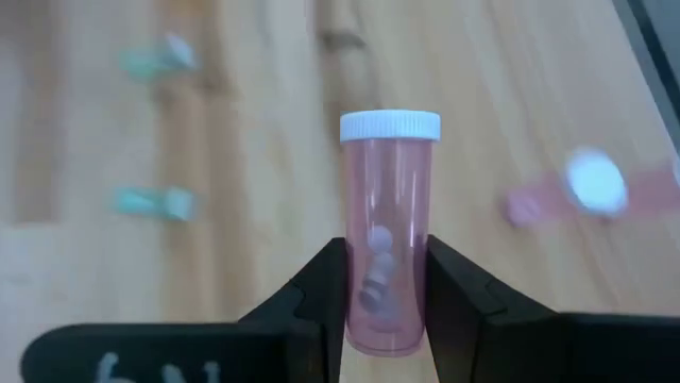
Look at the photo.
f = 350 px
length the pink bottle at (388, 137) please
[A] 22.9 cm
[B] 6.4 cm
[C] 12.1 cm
B
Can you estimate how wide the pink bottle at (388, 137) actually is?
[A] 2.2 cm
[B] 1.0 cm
A
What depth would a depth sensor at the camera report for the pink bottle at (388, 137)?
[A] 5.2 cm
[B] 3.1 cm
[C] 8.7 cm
C
